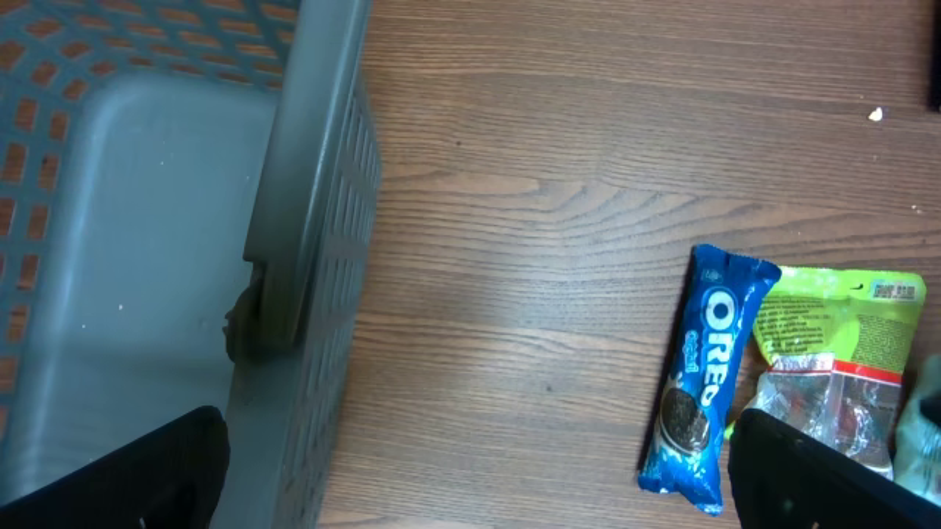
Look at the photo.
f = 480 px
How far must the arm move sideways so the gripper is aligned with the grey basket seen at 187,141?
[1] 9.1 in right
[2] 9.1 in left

2

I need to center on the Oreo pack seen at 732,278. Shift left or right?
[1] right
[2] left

1

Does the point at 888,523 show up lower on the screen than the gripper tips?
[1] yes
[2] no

1

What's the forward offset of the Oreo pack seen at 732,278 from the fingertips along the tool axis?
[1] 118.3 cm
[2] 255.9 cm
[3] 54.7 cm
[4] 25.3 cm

4

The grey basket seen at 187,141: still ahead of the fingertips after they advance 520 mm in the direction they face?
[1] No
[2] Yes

1

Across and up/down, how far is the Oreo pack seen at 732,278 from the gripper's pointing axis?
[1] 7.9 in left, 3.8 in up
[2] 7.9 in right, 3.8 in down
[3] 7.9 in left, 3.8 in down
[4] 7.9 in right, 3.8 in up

2

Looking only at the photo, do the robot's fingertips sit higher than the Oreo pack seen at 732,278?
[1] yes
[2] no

2

